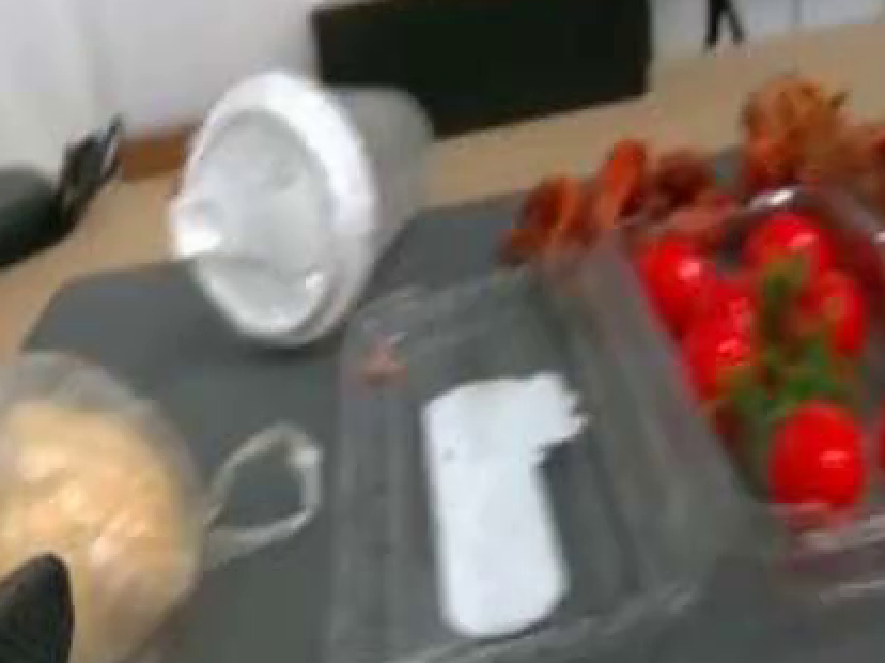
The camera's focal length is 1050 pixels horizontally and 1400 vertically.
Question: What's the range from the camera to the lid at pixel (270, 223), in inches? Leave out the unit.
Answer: 17.5

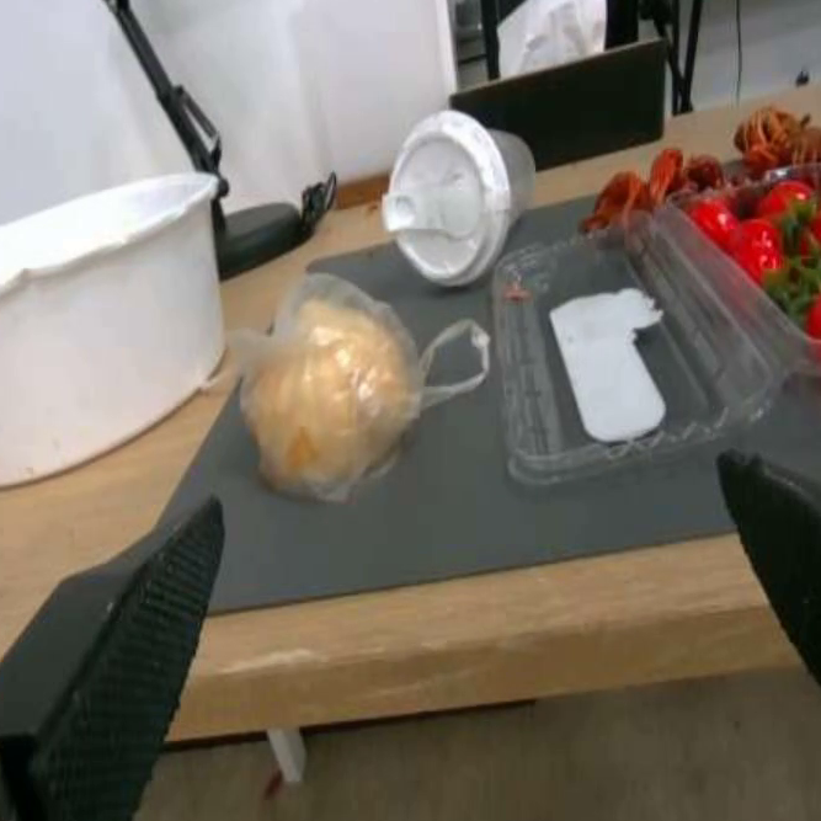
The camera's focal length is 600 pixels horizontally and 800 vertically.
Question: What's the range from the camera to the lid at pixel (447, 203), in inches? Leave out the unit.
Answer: 16.1

